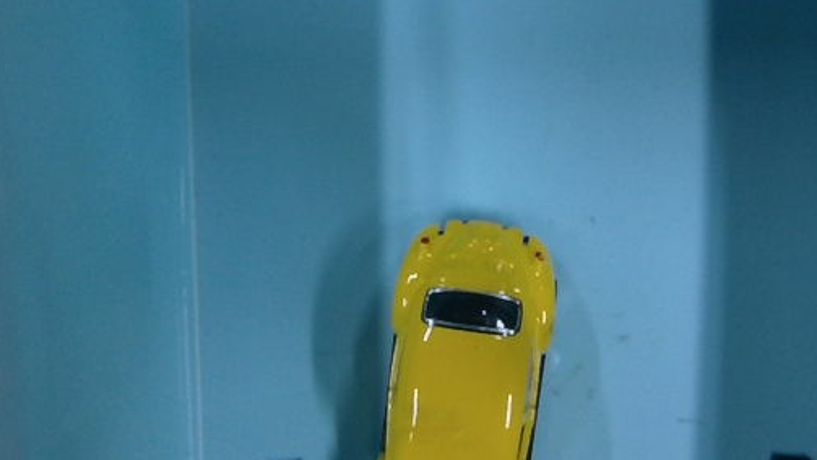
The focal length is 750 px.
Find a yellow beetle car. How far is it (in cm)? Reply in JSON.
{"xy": [475, 301], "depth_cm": 20.2}
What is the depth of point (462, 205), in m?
0.229
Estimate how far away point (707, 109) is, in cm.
22.5
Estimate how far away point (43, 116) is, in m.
0.166
